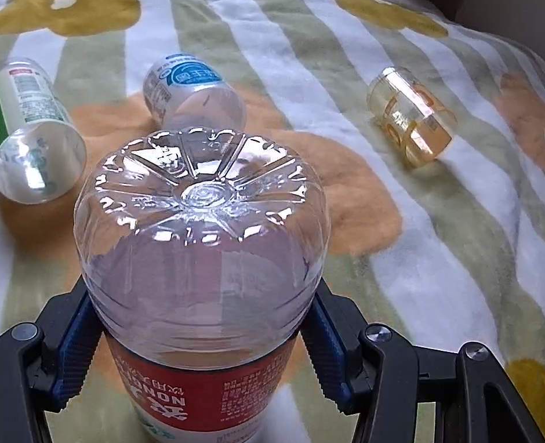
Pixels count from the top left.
Between the spot at [217, 152] and the spot at [15, 369], the one that lies farther from the camera is the spot at [217, 152].
Between the spot at [220, 36] and the spot at [32, 267], the one that lies farther from the camera is the spot at [220, 36].
Between the spot at [439, 258] and the spot at [267, 334], the one that lies farther from the camera is the spot at [439, 258].
The 3D distance between the spot at [217, 152] and the spot at [32, 267] comes to 13.4 centimeters.
